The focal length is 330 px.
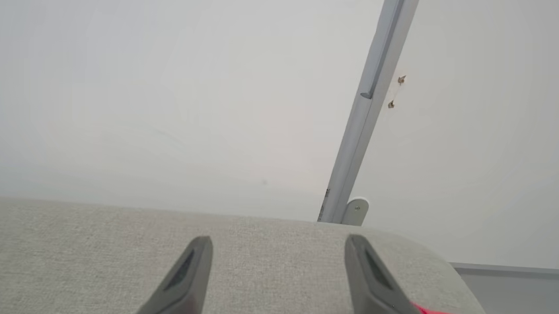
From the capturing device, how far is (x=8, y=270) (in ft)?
0.791

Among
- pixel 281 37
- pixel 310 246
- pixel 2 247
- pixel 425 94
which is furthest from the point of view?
pixel 425 94

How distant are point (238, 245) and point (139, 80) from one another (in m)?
0.250

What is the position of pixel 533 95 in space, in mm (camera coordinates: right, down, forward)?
(439, -105, 575)

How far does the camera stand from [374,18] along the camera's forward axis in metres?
0.441

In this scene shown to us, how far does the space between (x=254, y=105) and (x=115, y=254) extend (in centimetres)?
26.4

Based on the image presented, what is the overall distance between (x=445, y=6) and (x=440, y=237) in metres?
0.476

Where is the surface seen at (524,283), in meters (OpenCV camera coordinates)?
(0.640, 0.330, 0.823)

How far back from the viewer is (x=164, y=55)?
0.408m

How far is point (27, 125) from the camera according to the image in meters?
0.421

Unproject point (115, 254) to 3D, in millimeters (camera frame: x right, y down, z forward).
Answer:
(-147, 87, 280)

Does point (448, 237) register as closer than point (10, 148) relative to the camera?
No

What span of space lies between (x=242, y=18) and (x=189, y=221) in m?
0.247

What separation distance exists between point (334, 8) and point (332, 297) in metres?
0.338

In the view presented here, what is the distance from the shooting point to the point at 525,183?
67.6 cm

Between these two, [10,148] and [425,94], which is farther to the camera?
[425,94]

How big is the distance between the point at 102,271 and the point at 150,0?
0.967 ft

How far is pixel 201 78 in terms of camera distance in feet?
1.409

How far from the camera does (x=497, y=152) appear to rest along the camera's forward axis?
0.626 m

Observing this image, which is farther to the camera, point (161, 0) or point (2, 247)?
point (161, 0)

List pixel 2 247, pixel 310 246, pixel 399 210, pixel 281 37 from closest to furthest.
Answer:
pixel 2 247, pixel 310 246, pixel 281 37, pixel 399 210

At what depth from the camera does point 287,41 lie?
0.426 meters

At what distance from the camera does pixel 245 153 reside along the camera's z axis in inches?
19.41
